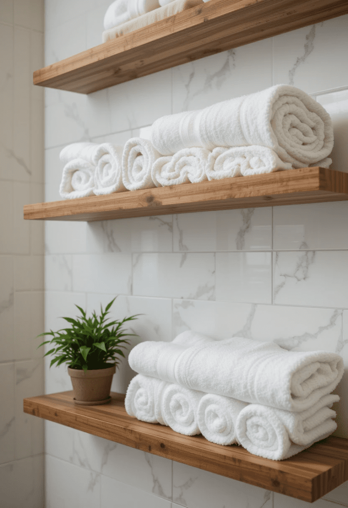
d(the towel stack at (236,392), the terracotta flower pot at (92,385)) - 1.6 ft
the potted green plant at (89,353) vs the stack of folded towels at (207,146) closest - the stack of folded towels
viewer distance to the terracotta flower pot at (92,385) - 5.6 ft
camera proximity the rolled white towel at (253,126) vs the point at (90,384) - the rolled white towel at (253,126)
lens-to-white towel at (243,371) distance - 4.4 ft
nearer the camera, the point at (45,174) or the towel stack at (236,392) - the towel stack at (236,392)
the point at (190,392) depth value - 4.7 ft
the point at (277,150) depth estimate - 4.3 ft
